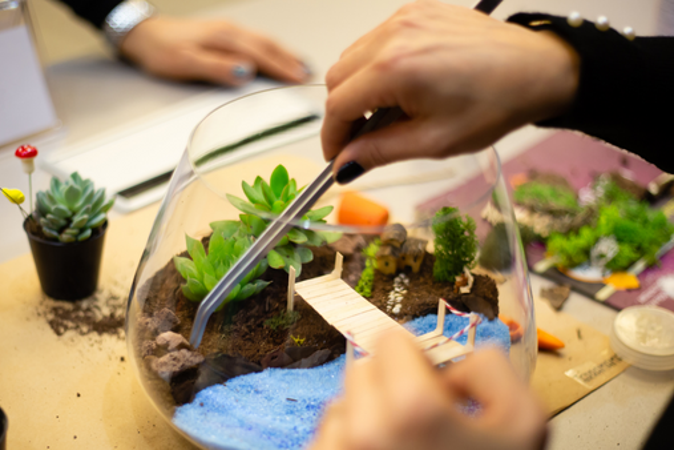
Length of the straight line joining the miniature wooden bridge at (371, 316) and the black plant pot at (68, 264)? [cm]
22.5 cm.
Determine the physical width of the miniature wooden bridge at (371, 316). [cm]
2.9 cm.
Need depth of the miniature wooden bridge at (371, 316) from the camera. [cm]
45.4 cm.
